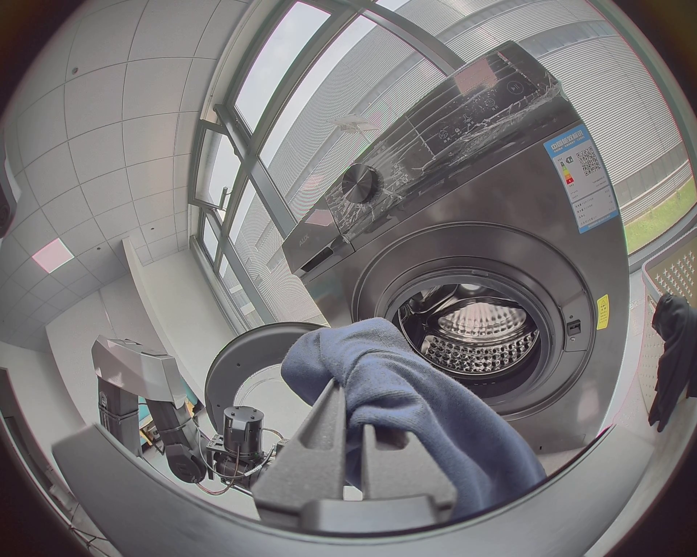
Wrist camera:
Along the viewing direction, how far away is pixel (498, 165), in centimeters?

Around 15.6 cm.

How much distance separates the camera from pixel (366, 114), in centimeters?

Around 87.4 cm.

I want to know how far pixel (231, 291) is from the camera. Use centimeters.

Around 324.3 cm.

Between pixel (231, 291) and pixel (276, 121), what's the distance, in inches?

Around 119.8 in.

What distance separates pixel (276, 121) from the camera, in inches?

Around 47.6 in.

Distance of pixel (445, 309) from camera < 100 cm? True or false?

True.

